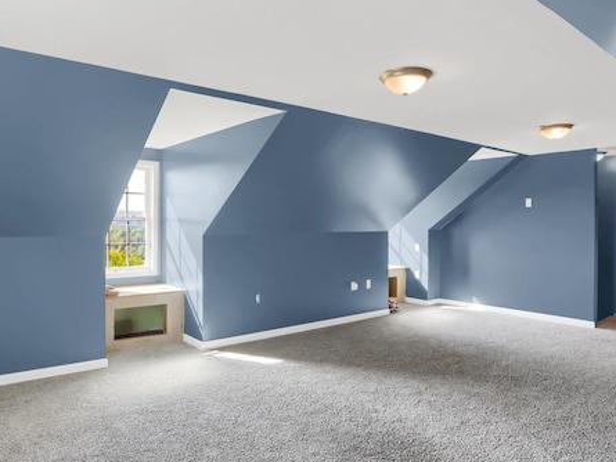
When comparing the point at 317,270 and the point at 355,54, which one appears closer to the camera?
the point at 355,54

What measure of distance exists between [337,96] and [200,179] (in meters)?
1.77

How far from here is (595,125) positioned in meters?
4.61

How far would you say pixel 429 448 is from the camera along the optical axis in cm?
274

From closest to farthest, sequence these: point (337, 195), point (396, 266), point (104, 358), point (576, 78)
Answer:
1. point (576, 78)
2. point (104, 358)
3. point (337, 195)
4. point (396, 266)

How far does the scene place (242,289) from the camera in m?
4.93

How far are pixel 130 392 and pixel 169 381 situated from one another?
344 millimetres

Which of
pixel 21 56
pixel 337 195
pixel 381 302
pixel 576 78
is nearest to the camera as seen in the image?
pixel 21 56

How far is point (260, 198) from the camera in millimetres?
4558

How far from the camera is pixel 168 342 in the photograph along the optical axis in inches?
191

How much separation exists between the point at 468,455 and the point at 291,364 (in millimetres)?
1821

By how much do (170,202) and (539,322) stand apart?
4.70m

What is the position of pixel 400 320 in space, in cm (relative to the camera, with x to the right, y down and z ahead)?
(116, 113, 613)

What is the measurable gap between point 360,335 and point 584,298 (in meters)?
2.85

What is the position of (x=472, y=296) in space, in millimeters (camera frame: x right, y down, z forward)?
(2358, 951, 7107)

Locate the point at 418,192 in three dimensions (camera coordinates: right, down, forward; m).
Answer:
(1.33, -0.46, 5.93)

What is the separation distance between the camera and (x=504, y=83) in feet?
10.7

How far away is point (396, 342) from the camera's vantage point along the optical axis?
5055 millimetres

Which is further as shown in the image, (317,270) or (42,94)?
(317,270)

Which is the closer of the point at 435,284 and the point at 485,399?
the point at 485,399

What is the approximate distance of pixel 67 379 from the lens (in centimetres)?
363

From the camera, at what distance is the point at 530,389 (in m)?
3.76

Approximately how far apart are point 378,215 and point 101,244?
130 inches
